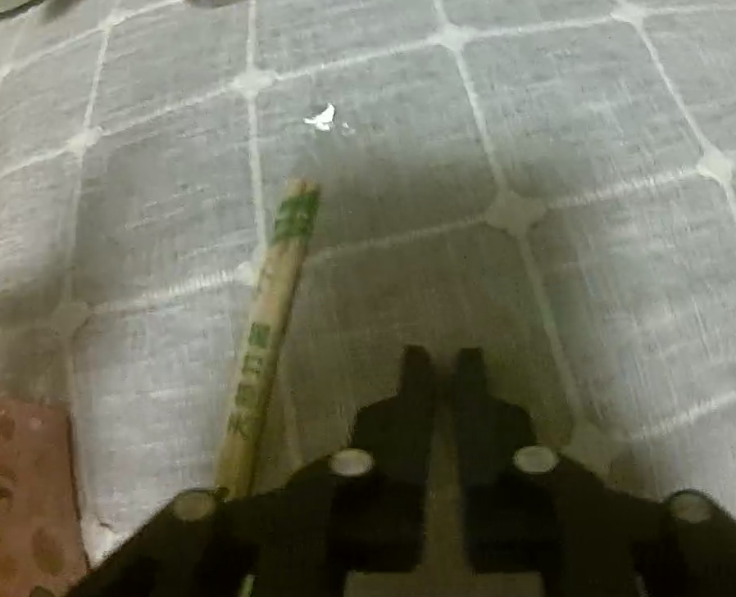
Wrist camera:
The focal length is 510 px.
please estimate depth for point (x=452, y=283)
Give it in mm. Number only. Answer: 133
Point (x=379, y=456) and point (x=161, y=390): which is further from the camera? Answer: point (x=161, y=390)
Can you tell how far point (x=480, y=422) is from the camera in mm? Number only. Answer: 92
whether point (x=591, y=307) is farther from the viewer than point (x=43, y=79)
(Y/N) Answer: N.
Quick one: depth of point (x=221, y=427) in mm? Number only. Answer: 131
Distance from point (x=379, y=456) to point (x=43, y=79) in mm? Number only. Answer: 225
